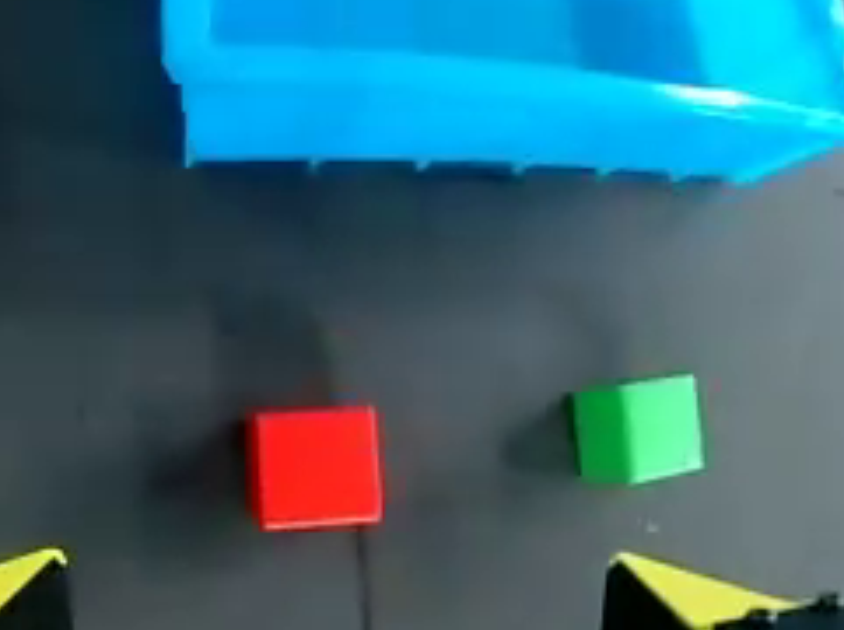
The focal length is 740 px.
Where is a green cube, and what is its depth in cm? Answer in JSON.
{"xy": [639, 428], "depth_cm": 19.9}
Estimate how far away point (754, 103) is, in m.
0.179
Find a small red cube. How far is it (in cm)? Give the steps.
Position in the image: (313, 456)
Edge pixels: (249, 472), (375, 465)
Apparent span = √((375 - 249)² + (472 - 465)²) = 126 px
Actual span ≈ 3.2 cm
Depth = focal length × actual span / apparent span = 740 × 3.2 / 126 = 18.8 cm
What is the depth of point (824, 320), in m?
0.264
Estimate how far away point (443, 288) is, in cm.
22.5
